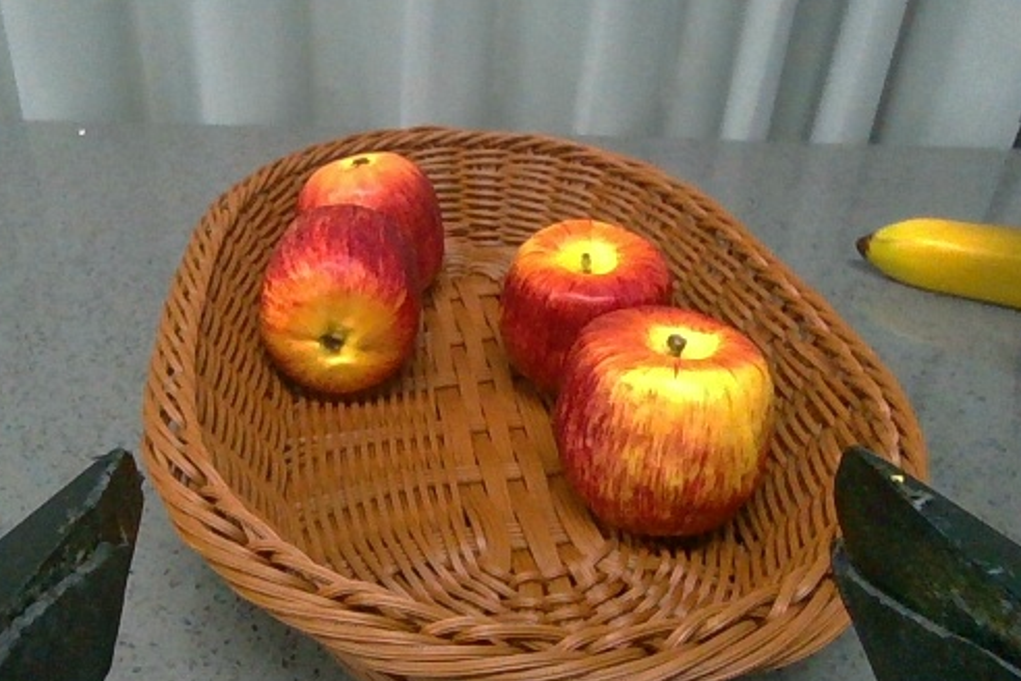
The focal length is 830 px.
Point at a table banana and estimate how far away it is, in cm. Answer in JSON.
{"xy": [972, 260], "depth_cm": 43.7}
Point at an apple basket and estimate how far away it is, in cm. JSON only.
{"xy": [362, 596], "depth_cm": 18.7}
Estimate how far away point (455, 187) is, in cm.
46.0
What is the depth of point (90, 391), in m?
0.359
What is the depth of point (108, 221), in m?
0.513
